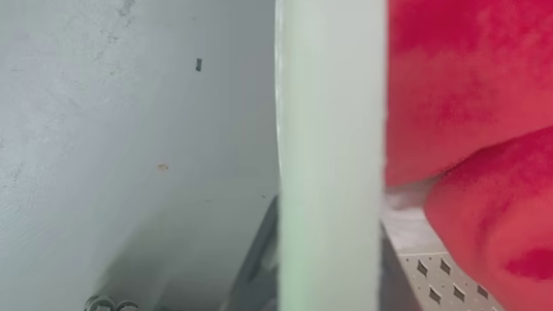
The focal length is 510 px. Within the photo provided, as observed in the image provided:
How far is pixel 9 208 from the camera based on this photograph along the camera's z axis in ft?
1.481

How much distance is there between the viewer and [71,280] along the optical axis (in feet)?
1.568

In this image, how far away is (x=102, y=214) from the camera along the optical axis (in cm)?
45.6

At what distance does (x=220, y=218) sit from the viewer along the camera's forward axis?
1.483 ft
